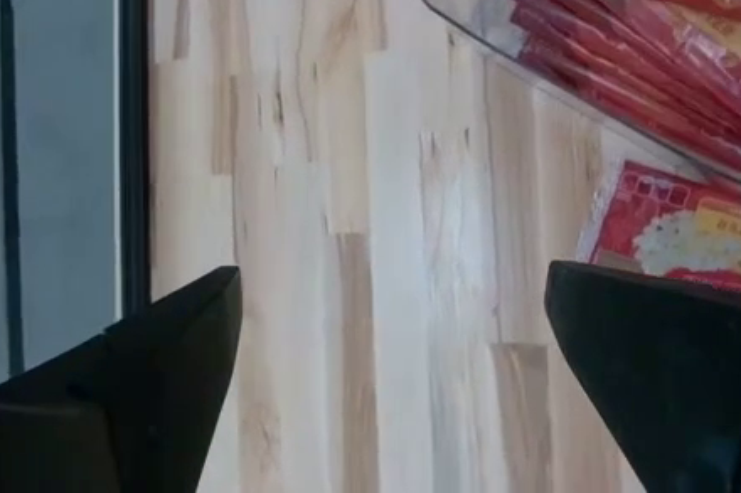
What's the depth of the packet seen at column 674, row 229 in this frame? No need to be exact. Answer: 35 cm
Tell me if the packet seen at column 674, row 229 is further right than the fingers. Yes or no? Answer: yes
